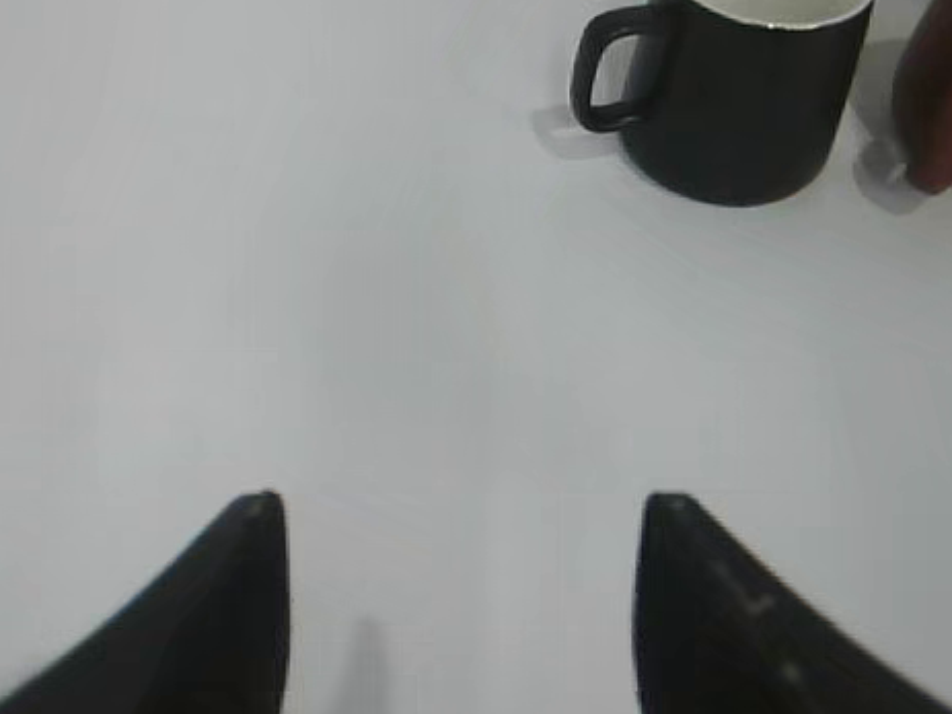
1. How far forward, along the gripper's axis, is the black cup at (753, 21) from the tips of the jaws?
26.7 cm
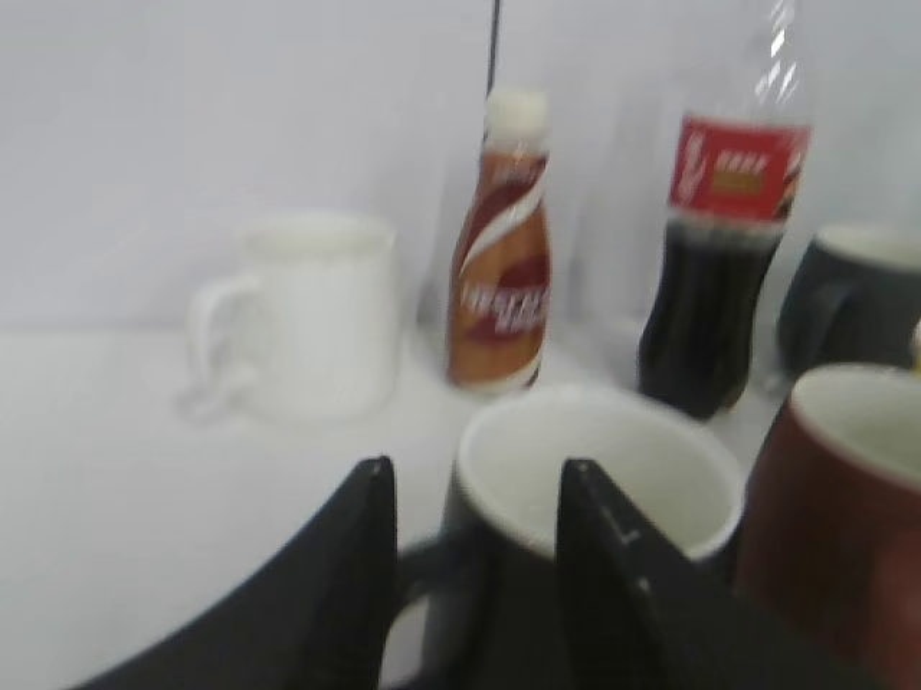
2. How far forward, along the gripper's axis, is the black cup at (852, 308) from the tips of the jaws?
27.4 cm
